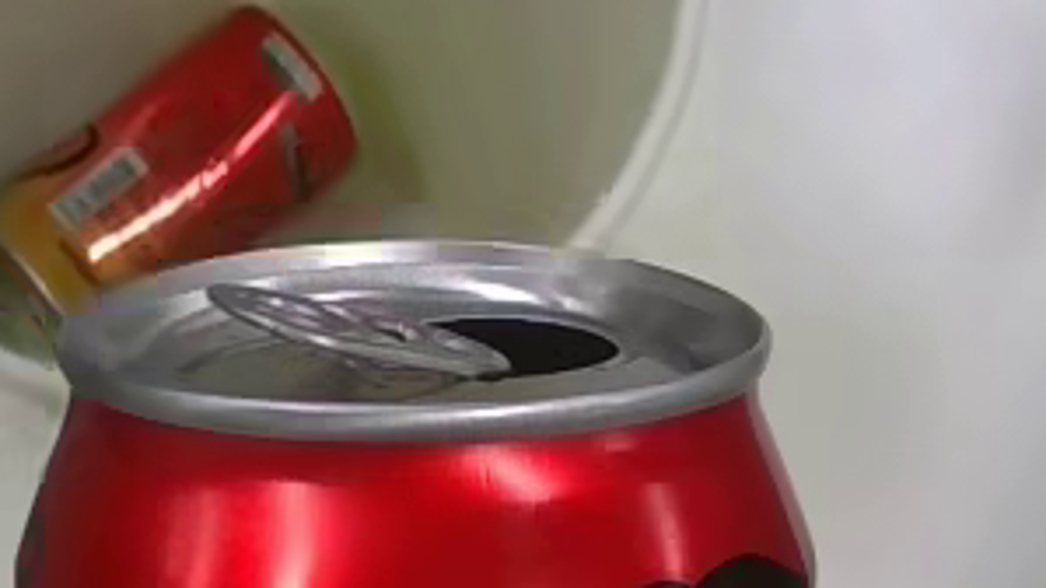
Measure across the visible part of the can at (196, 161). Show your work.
Physical size: about 13.8 cm
Edge pixels: (0, 307), (321, 70)
Size in the image = sqrt((321 - 0)^2 + (307 - 70)^2) = 399 px
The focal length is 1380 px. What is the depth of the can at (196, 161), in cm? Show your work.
Depth = focal length * physical size / size in the image = 1380 * 13.8 / 399 = 47.7 cm
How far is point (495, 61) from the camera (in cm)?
42.9
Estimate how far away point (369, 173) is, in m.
0.52
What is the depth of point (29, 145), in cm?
47.6
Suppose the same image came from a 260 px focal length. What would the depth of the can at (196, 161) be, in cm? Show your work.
Depth = focal length * physical size / size in the image = 260 * 13.8 / 399 = 9.0 cm
